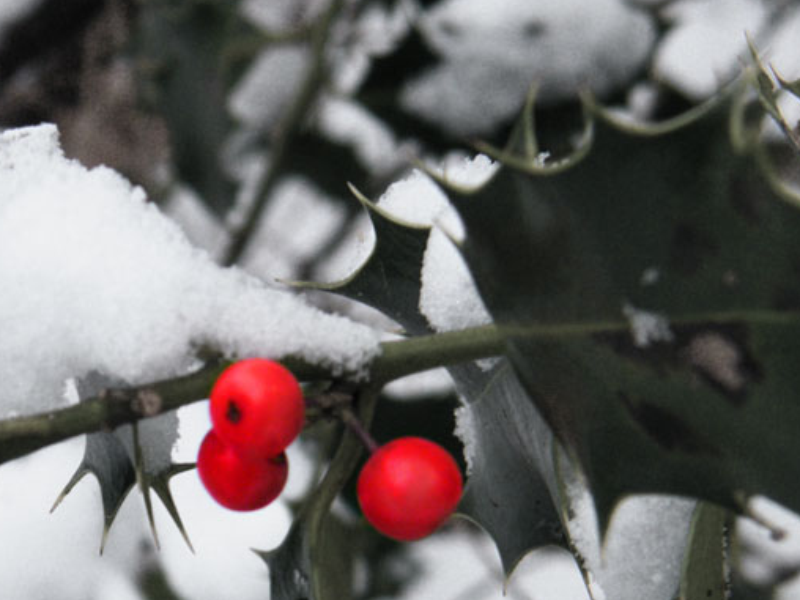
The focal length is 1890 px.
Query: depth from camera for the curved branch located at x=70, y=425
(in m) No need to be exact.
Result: The scene depth at the curved branch located at x=70, y=425 is 0.15 m.
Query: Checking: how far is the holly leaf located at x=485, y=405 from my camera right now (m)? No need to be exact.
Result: The holly leaf located at x=485, y=405 is at a depth of 0.17 m.
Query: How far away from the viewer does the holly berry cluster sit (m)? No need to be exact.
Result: The picture puts the holly berry cluster at a depth of 0.14 m.
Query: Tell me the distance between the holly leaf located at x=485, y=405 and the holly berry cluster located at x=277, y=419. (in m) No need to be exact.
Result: The distance separating the holly leaf located at x=485, y=405 and the holly berry cluster located at x=277, y=419 is roughly 0.03 m.
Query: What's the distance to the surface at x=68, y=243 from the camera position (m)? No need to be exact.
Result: From where the picture was taken, the surface at x=68, y=243 is about 0.16 m away.
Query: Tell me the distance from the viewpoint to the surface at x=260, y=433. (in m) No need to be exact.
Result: Seen from the camera, the surface at x=260, y=433 lies at a depth of 0.15 m.
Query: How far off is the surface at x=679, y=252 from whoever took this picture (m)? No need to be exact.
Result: In camera coordinates, the surface at x=679, y=252 has a depth of 0.13 m.
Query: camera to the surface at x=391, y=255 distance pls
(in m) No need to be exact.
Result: From where the picture was taken, the surface at x=391, y=255 is about 0.16 m away.
